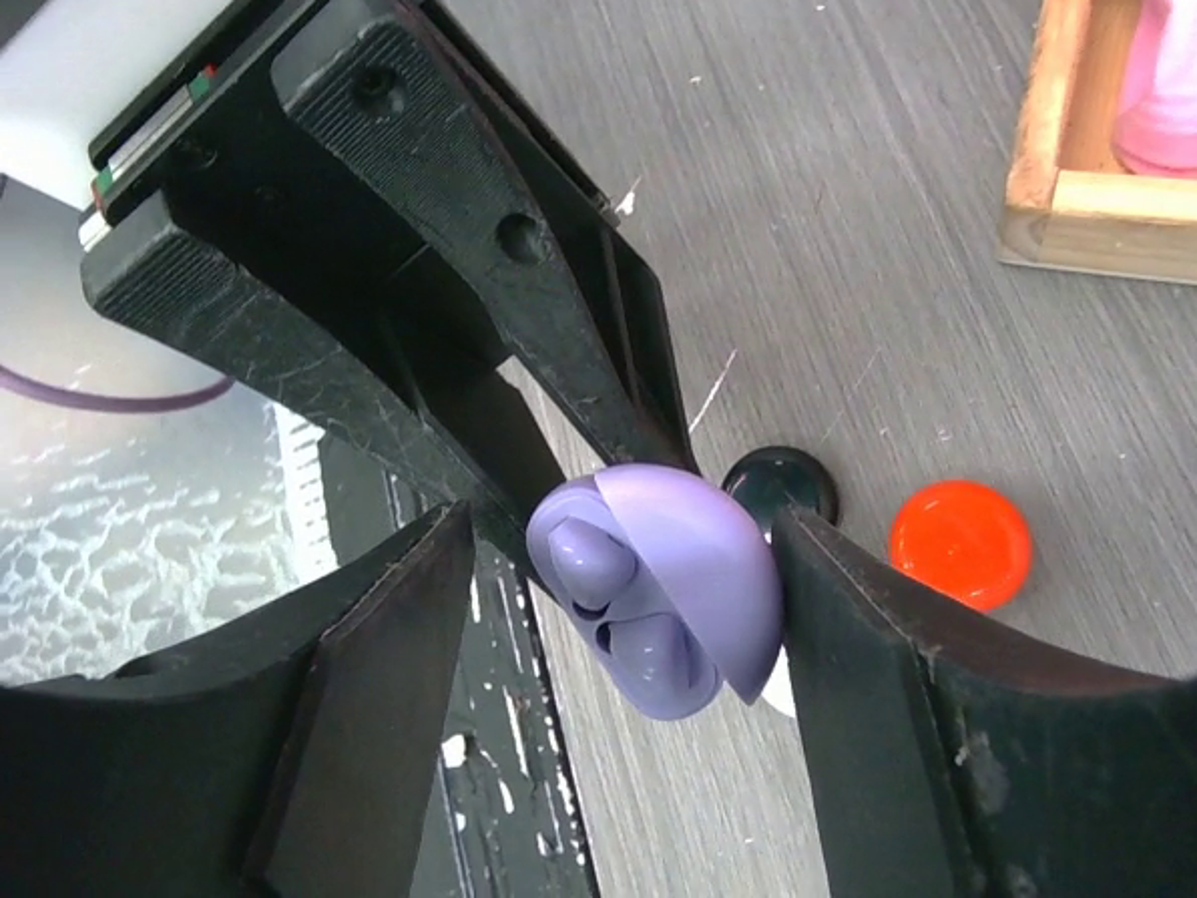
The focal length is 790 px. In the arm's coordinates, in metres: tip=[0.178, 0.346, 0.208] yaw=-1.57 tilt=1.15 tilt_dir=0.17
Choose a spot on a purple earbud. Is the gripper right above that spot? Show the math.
Purple earbud: pixel (653, 561)
Going straight down, the gripper lands at: (620, 519)
Gap right in the image ≈ 0.013 m
Gap up in the image ≈ -0.010 m
Image right, in the arm's axes = (cos(yaw), sin(yaw)) = (cos(-1.57), sin(-1.57)) = (0.001, -1.000)
Image up, in the arm's axes = (-sin(yaw), cos(yaw)) = (1.000, 0.001)
Move = gap right * image right + gap up * image up = 0.013 * (0.001, -1.000) + (-0.010) * (1.000, 0.001) = (-0.010, -0.013) m
Target = tip + move = (0.178, 0.346) + (-0.010, -0.013) = (0.168, 0.333) m
Length of the move = sqrt((-0.010)^2 + (-0.013)^2) = 0.016 m
Lined up (within 0.02 m)? 0.016 < 0.02, so yes
